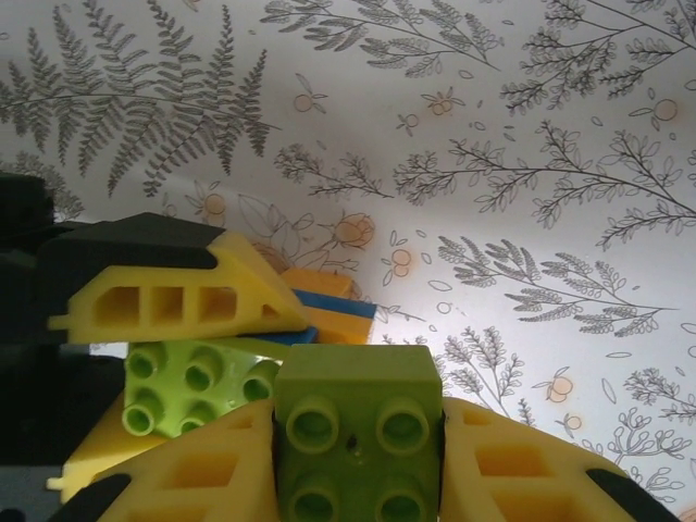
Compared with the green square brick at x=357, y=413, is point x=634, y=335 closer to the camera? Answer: no
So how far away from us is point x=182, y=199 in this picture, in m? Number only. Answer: 0.218
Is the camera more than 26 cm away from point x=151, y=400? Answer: no
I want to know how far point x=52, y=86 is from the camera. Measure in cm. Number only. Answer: 21.7
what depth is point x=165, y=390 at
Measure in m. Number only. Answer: 0.117
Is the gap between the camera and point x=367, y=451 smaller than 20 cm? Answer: yes
